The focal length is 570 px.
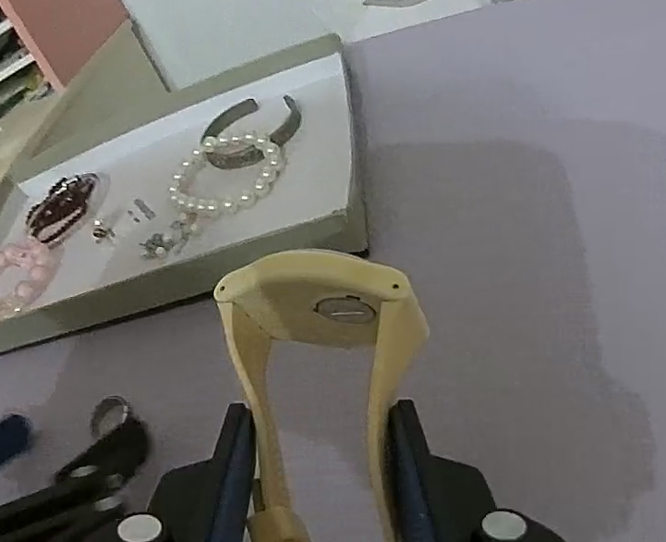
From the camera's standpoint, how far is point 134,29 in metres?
0.840

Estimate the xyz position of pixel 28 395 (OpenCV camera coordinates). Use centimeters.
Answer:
(-15.8, 6.4, 26.0)

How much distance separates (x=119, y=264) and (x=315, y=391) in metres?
0.160

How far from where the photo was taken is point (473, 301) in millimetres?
210

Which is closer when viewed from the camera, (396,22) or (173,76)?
(396,22)

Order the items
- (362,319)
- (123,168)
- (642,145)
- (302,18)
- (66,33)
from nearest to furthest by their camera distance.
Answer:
(362,319) < (642,145) < (123,168) < (66,33) < (302,18)

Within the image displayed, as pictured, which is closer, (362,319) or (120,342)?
(362,319)

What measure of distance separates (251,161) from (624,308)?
8.73 inches

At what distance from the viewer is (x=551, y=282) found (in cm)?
20.2

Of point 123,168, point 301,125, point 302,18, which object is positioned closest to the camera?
point 301,125

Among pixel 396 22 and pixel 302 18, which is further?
pixel 302 18

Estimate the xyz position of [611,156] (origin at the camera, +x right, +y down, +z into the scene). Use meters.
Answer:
(0.127, -0.052, 0.234)

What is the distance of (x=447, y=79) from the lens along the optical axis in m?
0.321

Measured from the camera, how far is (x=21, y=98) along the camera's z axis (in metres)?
0.722

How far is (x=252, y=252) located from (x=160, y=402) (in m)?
0.075

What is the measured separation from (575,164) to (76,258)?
11.36 inches

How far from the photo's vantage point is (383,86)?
33.6cm

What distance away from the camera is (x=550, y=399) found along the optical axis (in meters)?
0.172

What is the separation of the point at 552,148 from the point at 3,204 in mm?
403

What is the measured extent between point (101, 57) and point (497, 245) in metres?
0.711

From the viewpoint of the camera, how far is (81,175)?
405mm

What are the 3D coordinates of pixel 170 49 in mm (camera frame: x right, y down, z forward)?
(-269, -369, 872)

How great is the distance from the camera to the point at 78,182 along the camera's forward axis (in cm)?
39.7
